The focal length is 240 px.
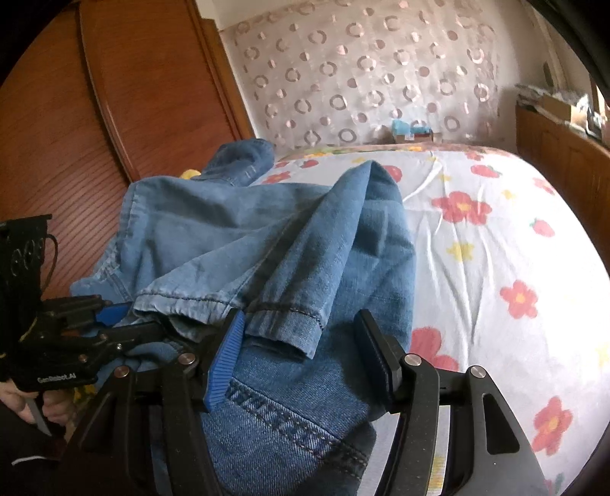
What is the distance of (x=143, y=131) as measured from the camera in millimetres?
703

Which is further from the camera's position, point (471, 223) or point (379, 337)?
point (471, 223)

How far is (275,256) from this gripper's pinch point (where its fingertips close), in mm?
44

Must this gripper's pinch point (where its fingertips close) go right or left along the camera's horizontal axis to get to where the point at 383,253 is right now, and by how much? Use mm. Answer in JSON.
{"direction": "right", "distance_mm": 52}

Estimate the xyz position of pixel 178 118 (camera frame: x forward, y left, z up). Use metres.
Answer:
(0.851, 0.547, 0.617)

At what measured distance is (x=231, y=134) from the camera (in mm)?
1178

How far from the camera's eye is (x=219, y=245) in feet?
0.72

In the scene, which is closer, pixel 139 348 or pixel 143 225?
pixel 139 348

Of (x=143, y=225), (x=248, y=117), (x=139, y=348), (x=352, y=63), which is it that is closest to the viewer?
(x=139, y=348)

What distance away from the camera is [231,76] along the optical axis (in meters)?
1.69

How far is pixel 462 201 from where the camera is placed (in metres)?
0.21

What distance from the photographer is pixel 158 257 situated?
22.5 centimetres

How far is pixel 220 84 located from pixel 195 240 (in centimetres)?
125.7

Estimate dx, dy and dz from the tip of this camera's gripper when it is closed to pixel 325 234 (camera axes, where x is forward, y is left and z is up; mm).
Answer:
(3, -14, 47)

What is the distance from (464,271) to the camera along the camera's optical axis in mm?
139

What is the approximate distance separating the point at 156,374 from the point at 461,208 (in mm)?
275

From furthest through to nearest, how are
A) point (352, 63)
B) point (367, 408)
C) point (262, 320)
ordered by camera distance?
1. point (352, 63)
2. point (262, 320)
3. point (367, 408)

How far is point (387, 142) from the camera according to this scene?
1754 mm

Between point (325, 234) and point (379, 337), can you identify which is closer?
point (379, 337)

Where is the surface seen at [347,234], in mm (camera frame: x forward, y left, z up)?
(134, -29, 11)

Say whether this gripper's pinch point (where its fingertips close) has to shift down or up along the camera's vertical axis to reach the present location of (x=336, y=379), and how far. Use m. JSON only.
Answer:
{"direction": "down", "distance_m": 0.018}

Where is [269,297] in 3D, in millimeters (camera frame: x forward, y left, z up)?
(117, 14, -23)

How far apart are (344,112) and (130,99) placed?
5.390ft

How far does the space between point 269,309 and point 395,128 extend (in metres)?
1.97

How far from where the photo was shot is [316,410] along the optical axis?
0.08 m

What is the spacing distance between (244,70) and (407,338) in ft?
7.94

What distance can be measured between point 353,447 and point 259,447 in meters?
0.04
